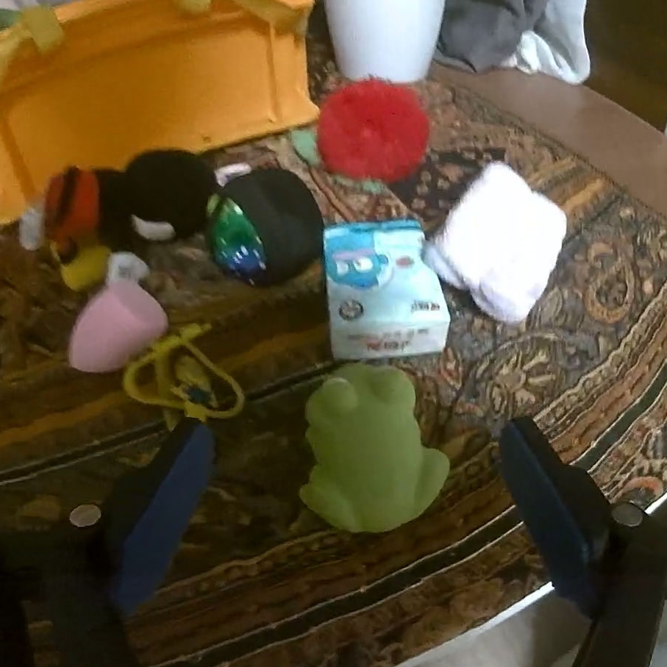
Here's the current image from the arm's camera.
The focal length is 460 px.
the squishy green frog toy at pixel x=375, y=475 aperture needed = 4.9 cm.
breadth of the light blue cartoon pack at pixel x=387, y=306 = 5.1 cm.
true width of the red pompom at pixel x=375, y=126 = 7.3 cm.
